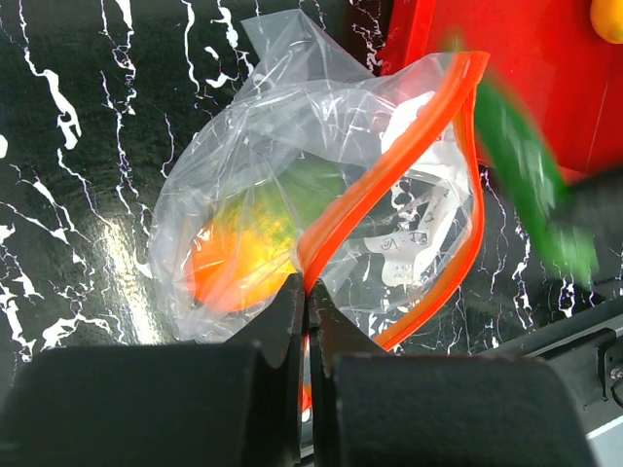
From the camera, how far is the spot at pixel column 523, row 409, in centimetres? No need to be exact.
3 centimetres
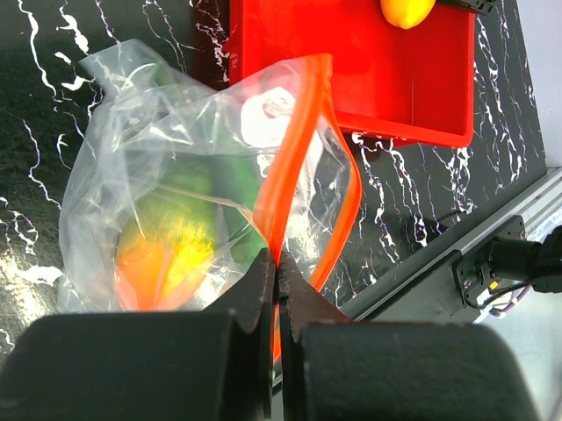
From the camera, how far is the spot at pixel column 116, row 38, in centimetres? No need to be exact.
28 centimetres
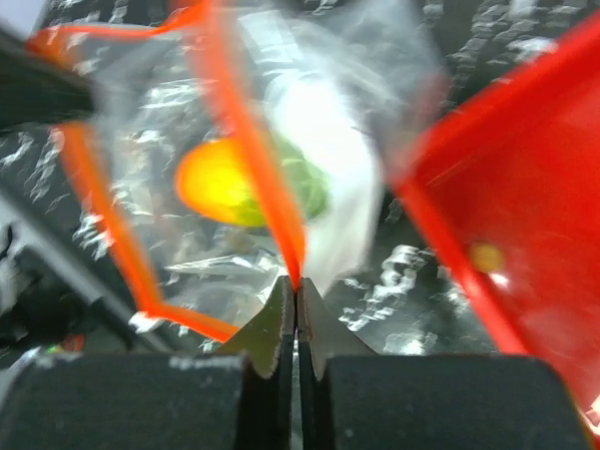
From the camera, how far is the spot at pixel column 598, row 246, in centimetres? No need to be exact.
28 centimetres
